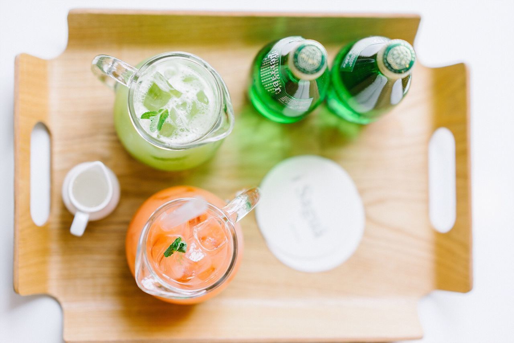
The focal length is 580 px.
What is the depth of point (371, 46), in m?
0.521
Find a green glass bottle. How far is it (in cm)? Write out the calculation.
Pixel: (370, 78)
Endpoints: (336, 113), (405, 41)
Size in pixels = √((405 − 336)² + (113 − 41)²) = 100 px
Physical size ≈ 9.1 cm
Depth = focal length × physical size ÷ size in pixels = 580 × 9.1 ÷ 100 = 52.8 cm
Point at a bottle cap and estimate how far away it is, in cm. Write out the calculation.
Pixel: (308, 60)
Endpoints: (298, 78), (317, 41)
Size in pixels = √((317 − 298)² + (78 − 41)²) = 42 px
Physical size ≈ 3.4 cm
Depth = focal length × physical size ÷ size in pixels = 580 × 3.4 ÷ 42 = 47.0 cm
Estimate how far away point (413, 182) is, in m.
0.618
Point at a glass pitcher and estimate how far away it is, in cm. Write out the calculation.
Pixel: (168, 108)
Endpoints: (92, 60), (221, 142)
Size in pixels = √((221 − 92)² + (142 − 60)²) = 153 px
Physical size ≈ 13.0 cm
Depth = focal length × physical size ÷ size in pixels = 580 × 13.0 ÷ 153 = 49.3 cm
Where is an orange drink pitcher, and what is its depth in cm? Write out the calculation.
Pixel: (187, 243)
Endpoints: (135, 281), (258, 190)
Size in pixels = √((258 − 135)² + (281 − 190)²) = 153 px
Physical size ≈ 12.8 cm
Depth = focal length × physical size ÷ size in pixels = 580 × 12.8 ÷ 153 = 48.5 cm
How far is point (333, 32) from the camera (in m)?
0.595
